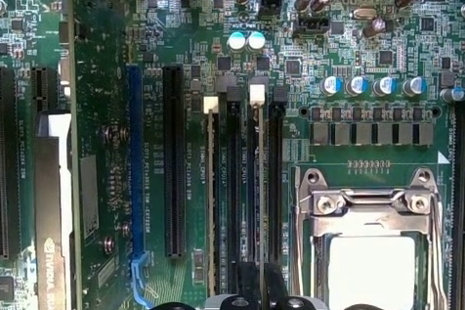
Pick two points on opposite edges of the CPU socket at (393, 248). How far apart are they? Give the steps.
True span ≈ 6.6 cm
Edges: (311, 248), (442, 248)
Apparent span = 442 - 311 = 131 px
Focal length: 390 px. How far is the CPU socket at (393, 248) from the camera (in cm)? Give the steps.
Depth = focal length * true span / apparent span = 390 * 6.6 / 131 = 19.6 cm
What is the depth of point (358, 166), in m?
0.190
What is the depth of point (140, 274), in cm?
18.1
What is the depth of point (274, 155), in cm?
18.6
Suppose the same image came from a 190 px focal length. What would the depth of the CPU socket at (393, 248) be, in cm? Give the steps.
Depth = focal length * true span / apparent span = 190 * 6.6 / 131 = 9.6 cm
